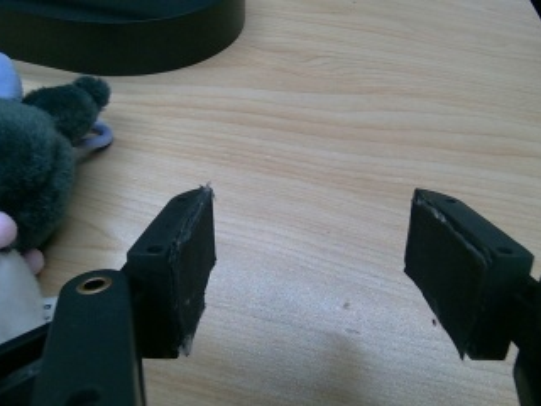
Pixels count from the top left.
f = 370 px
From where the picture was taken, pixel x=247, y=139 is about 18.0 cm away.
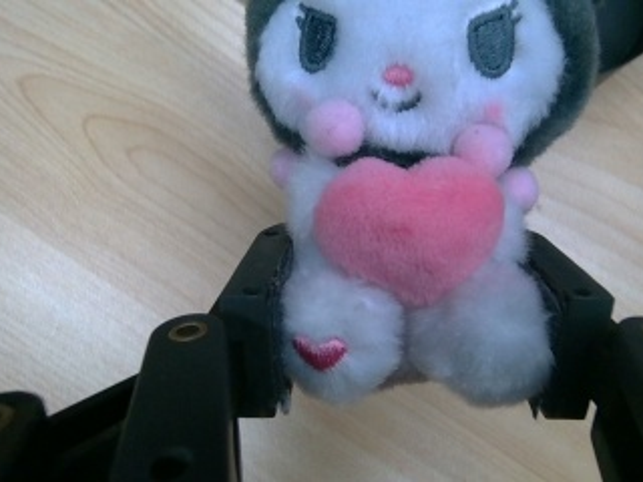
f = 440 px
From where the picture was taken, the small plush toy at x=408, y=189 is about 6.3 cm away.
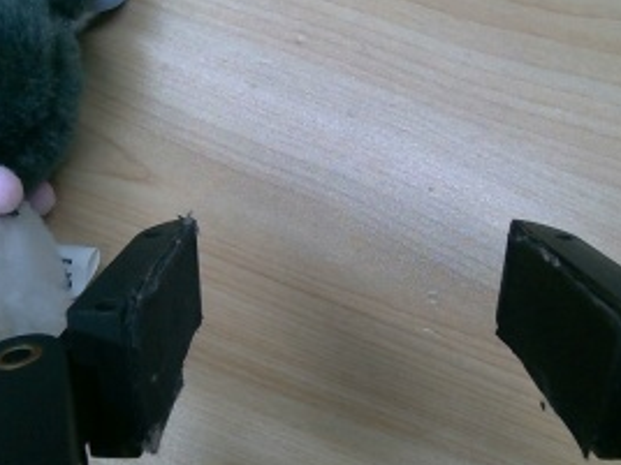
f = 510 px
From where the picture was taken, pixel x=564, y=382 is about 7.9 cm away.
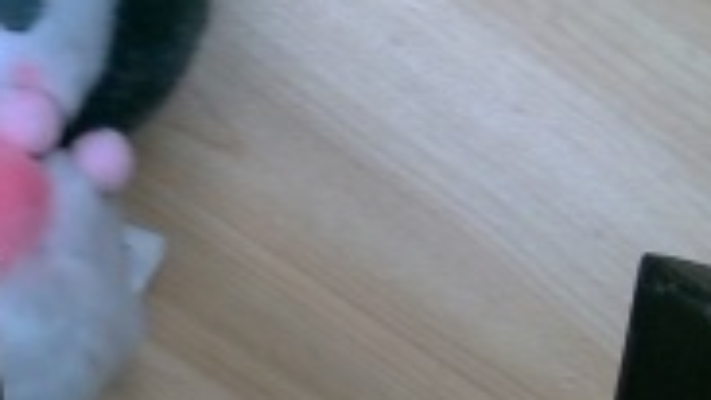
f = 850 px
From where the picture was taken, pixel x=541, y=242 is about 18.6 cm away.
